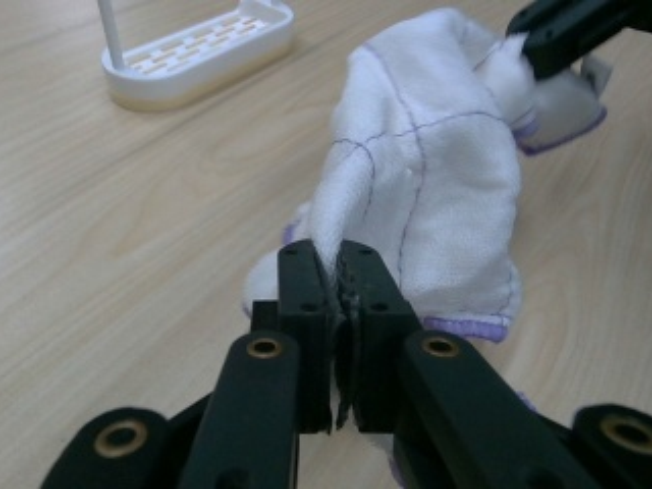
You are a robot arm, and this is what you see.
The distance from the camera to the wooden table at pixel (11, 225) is 21.7 centimetres.
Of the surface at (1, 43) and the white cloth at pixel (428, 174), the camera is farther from the surface at (1, 43).
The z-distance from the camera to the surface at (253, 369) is 6.5 centimetres.
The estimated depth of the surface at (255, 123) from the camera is 29.8 centimetres.
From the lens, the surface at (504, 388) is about 6.3 centimetres away.
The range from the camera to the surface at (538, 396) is 19.4 centimetres.
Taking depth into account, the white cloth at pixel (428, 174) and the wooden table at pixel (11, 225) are 21.0 centimetres apart.
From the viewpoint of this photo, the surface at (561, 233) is 26.3 centimetres away.
